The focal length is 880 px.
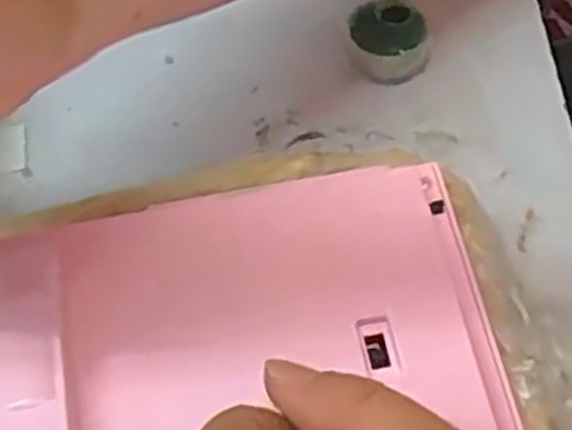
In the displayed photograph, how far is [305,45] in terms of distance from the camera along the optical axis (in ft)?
1.182

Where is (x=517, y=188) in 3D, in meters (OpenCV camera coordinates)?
(0.086, -0.010, 0.332)

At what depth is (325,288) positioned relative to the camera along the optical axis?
252mm

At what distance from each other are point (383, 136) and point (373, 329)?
0.360 ft

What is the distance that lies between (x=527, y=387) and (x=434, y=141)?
0.112 m

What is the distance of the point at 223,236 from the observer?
0.261m

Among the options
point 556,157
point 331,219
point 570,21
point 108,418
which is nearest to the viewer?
point 108,418

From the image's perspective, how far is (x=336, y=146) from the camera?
1.112 ft

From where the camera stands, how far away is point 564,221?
324 mm

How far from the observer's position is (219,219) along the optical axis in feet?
0.867

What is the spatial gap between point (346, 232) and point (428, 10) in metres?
0.146

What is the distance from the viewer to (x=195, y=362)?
0.800 feet

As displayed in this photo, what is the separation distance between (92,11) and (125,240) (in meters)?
0.077

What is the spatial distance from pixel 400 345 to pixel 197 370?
0.057m

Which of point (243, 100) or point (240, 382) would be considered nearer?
point (240, 382)

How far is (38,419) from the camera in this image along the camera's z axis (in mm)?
220

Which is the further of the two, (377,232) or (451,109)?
(451,109)

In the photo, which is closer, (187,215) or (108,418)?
(108,418)

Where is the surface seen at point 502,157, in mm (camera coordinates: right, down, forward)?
(82, -22, 337)

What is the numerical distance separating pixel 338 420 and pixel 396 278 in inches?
2.47

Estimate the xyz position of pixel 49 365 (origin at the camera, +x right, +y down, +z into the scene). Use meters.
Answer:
(-0.061, 0.039, 0.226)

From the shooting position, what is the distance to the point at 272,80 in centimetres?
35.3

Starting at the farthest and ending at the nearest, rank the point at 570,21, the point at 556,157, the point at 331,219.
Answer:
the point at 570,21 > the point at 556,157 > the point at 331,219
